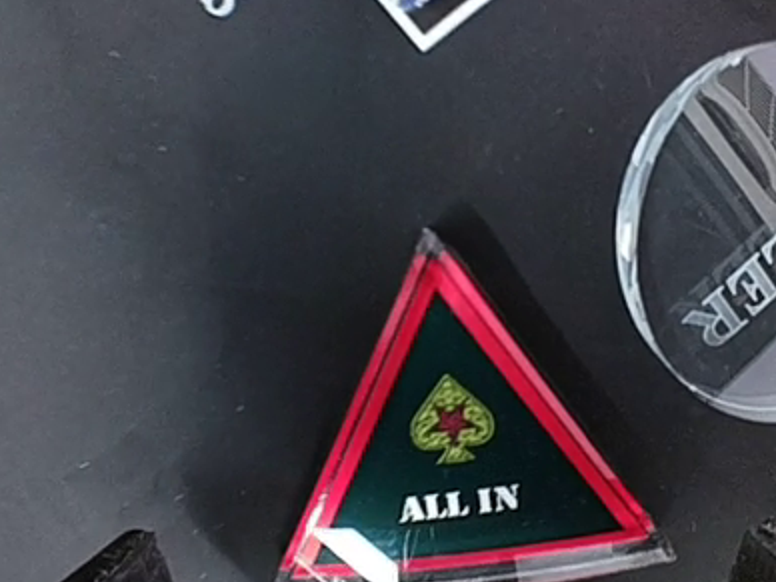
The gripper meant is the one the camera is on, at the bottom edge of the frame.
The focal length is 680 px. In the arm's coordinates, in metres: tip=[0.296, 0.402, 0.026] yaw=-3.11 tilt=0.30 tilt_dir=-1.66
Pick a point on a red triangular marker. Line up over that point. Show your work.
Red triangular marker: pixel (463, 487)
Going straight down, the gripper lands at: (451, 532)
Error right in the image ≈ 0.002 m
Error up in the image ≈ 0.009 m
Image right, in the arm's axes = (cos(yaw), sin(yaw)) = (cos(-3.11), sin(-3.11)) = (-1.000, -0.032)
Image up, in the arm's axes = (-sin(yaw), cos(yaw)) = (0.032, -1.000)
Move = error right * image right + error up * image up = 0.002 * (-1.000, -0.032) + 0.009 * (0.032, -1.000) = (-0.002, -0.009) m
Goal = tip + move = (0.296, 0.402) + (-0.002, -0.009) = (0.294, 0.393) m
Length of the move = sqrt((-0.002)^2 + (-0.009)^2) = 0.009 m
Lined up before the move (within 0.02 m)? 0.009 < 0.02, so yes
